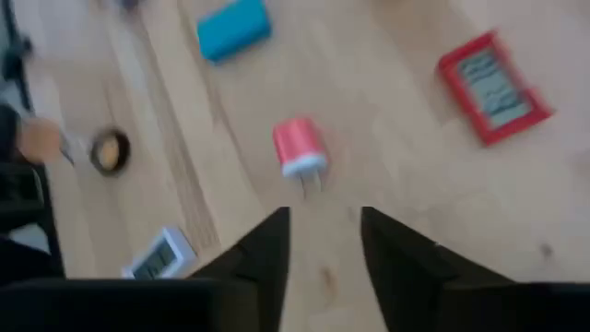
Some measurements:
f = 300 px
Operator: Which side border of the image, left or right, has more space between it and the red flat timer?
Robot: Left
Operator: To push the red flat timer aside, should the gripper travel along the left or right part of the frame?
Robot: Right
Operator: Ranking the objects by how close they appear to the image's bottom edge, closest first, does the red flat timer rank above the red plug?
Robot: No
